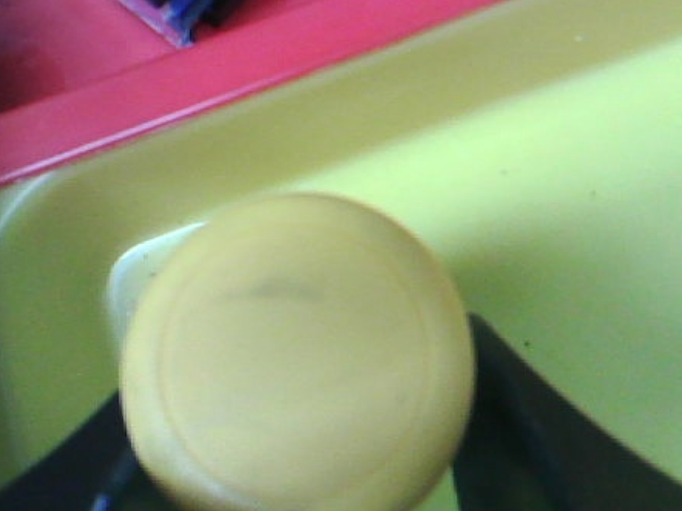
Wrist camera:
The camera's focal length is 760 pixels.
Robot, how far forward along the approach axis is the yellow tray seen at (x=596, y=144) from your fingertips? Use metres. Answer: The gripper's remaining advance to be level with the yellow tray seen at (x=596, y=144) is 0.061 metres.
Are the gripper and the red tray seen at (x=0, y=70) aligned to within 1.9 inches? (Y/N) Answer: N
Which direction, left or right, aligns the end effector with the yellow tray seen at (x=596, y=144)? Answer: Compared with the jaws, the yellow tray seen at (x=596, y=144) is off to the right.
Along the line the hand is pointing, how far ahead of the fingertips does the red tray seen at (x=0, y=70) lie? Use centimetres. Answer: Depth-wise, along the approach, the red tray seen at (x=0, y=70) lies in front of the fingers by 8.1 centimetres.
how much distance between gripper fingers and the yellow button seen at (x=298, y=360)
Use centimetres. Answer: Measured at the fingertips, my distance to the yellow button seen at (x=298, y=360) is 4.2 centimetres.
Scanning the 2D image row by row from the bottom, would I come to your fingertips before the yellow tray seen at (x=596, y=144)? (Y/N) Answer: Y.
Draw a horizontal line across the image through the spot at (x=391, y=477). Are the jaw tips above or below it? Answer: The jaw tips appear above the spot at (x=391, y=477) in the image.
